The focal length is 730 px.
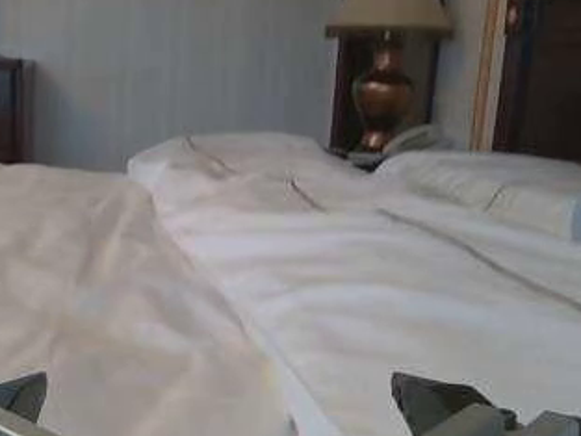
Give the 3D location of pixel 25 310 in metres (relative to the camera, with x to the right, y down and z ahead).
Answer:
(-0.257, 0.091, 0.678)

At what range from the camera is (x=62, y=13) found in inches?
137.55

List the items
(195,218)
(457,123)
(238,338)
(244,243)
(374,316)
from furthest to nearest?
(457,123), (195,218), (244,243), (238,338), (374,316)

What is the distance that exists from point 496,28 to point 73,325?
2.002 meters

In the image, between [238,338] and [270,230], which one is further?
[270,230]

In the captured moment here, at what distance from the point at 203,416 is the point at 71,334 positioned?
0.597 ft

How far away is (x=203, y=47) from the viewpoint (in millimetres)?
3699

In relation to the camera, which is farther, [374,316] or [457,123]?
[457,123]

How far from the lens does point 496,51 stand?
2.333 meters

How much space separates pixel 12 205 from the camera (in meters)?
1.098

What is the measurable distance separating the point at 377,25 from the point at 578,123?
0.783m

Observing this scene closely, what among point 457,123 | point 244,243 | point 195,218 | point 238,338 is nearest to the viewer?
point 238,338

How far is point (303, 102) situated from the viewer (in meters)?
3.877

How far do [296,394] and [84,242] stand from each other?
1.696 feet

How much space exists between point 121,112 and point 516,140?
2.153 m

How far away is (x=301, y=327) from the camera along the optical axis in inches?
22.18

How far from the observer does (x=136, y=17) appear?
3.588 m

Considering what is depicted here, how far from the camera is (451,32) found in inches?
99.63

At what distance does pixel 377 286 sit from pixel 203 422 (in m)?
0.181

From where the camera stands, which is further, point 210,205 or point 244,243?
point 210,205

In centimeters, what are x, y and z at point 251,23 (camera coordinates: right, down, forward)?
(-20.4, -99.8, 373.5)

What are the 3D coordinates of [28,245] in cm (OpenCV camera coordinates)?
(-33.1, 3.6, 88.8)

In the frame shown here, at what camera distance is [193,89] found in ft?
12.229
